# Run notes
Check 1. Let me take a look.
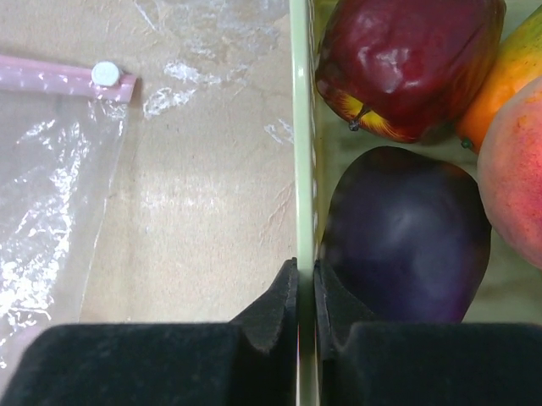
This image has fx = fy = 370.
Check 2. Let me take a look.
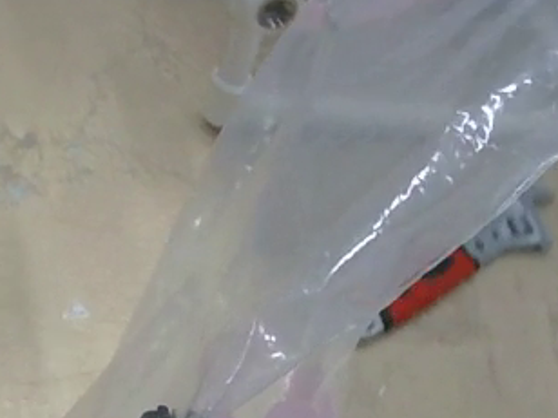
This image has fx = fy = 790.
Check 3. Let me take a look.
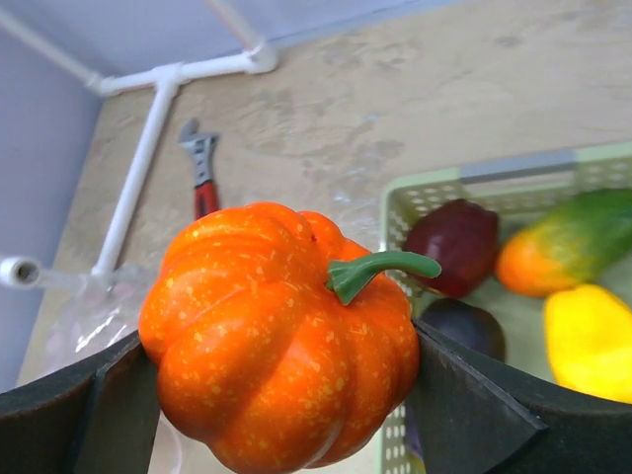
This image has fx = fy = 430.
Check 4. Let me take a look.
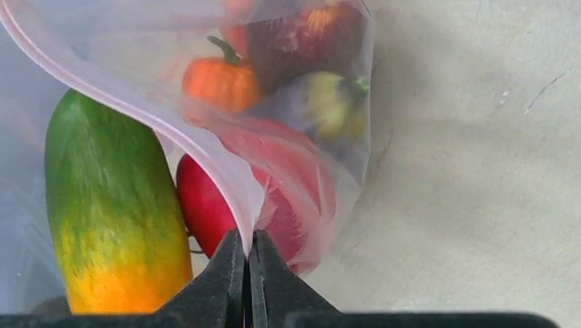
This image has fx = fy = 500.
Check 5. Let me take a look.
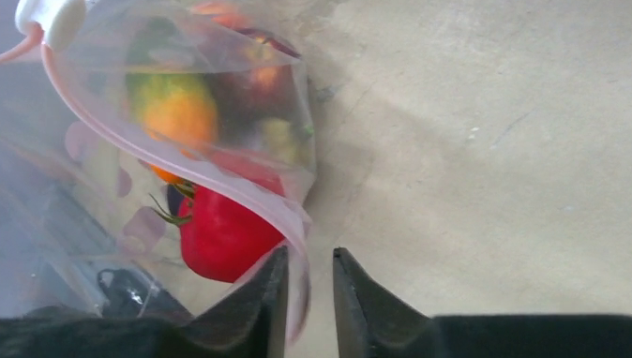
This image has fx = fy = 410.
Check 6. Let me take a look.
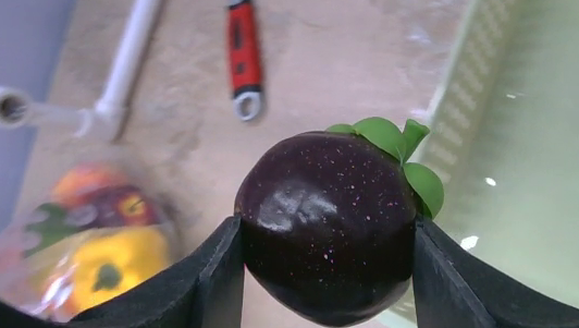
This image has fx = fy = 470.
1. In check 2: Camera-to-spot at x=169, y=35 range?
Roughly 71.8 cm
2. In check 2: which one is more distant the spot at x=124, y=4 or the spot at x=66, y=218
The spot at x=124, y=4
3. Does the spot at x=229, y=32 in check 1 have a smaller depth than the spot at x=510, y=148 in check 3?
Yes
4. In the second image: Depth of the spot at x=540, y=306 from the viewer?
Roughly 63.5 cm
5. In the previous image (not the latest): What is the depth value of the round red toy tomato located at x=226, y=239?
Roughly 24.0 cm
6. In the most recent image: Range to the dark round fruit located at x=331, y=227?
Roughly 12.5 cm
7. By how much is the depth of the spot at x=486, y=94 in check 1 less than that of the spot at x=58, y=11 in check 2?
54.4 cm
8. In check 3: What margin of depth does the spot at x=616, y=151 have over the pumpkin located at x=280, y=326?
Roughly 21.5 cm
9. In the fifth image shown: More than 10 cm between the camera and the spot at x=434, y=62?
Yes
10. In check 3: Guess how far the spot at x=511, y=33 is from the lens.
Roughly 46.0 cm
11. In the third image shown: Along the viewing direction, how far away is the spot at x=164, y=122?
Roughly 68.5 cm
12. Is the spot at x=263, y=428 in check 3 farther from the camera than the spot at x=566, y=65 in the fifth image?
No
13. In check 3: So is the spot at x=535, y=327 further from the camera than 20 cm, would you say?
Yes
